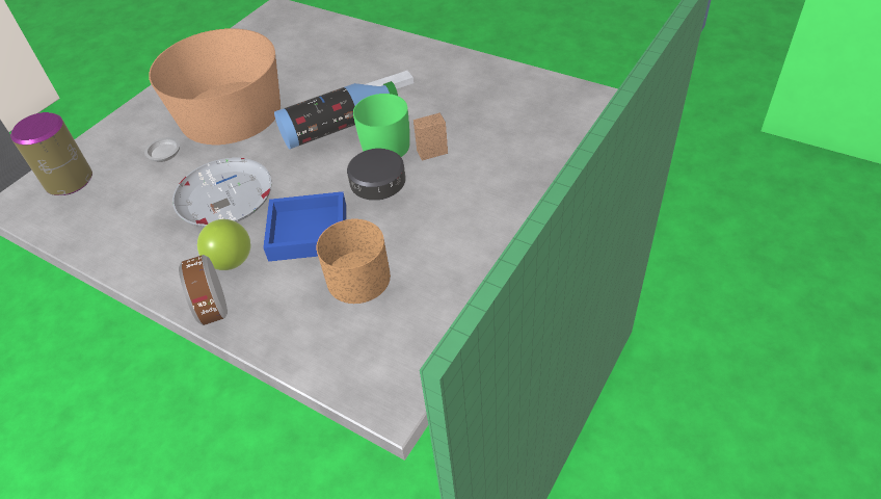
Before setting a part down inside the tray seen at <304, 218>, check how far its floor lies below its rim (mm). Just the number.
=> 21
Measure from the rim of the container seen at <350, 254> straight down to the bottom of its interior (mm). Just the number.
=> 62
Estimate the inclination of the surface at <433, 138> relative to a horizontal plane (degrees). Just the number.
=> 90
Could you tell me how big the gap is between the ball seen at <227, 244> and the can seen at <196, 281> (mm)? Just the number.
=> 6
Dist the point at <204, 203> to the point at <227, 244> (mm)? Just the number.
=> 167
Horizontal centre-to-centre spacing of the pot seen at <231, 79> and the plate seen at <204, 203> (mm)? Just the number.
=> 220
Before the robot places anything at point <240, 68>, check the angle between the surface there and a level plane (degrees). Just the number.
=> 81
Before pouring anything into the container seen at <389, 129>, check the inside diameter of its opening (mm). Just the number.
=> 81
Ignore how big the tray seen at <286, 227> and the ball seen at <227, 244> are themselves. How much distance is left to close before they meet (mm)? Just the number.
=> 17
